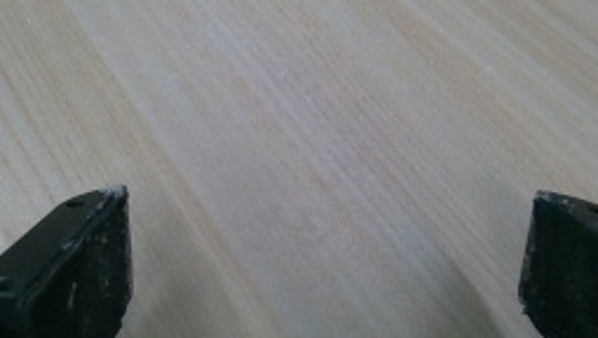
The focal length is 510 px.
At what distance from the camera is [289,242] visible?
4.58 inches

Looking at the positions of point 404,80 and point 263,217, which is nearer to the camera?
point 263,217

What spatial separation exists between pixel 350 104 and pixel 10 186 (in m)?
0.086

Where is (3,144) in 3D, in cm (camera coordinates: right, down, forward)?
(-7.2, -0.6, 12.1)

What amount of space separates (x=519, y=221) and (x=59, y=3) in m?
0.135

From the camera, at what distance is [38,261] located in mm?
63

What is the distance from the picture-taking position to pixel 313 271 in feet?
0.374

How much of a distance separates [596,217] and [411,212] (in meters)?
0.046

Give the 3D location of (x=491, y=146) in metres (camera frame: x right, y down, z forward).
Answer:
(0.049, -0.006, 0.132)

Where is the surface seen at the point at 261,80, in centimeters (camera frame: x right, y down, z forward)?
(-1.0, -2.3, 13.5)

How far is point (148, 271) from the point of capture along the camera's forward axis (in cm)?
11.1

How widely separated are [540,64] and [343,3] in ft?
0.190

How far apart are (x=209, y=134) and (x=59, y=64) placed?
45 mm

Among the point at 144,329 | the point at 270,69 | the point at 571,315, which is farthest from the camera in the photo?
the point at 270,69

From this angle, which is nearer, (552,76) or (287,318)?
(287,318)

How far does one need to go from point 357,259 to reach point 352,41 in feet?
0.205

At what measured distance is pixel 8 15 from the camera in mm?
137

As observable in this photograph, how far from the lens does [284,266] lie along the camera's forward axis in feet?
0.374

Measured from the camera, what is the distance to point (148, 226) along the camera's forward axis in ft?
0.377

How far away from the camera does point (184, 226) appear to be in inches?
4.56

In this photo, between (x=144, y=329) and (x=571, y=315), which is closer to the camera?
(x=571, y=315)

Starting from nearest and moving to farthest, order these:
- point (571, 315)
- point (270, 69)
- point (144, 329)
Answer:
point (571, 315), point (144, 329), point (270, 69)

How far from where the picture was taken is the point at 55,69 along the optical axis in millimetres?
131
